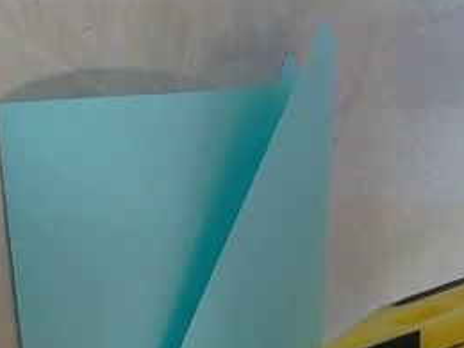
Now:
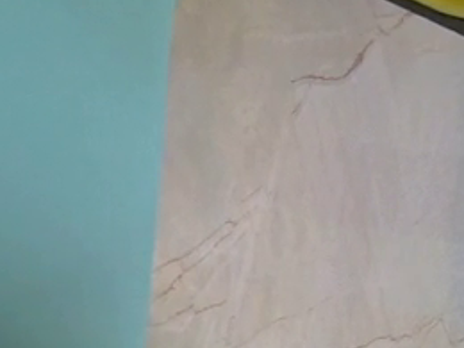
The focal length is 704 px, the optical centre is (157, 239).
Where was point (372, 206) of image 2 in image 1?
out of view
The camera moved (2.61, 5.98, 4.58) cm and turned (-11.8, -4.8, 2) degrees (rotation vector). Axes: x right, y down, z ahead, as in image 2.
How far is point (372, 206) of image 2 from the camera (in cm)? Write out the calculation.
In image 1: out of view, so can't triangulate
Depth by eye: about 14.5 cm
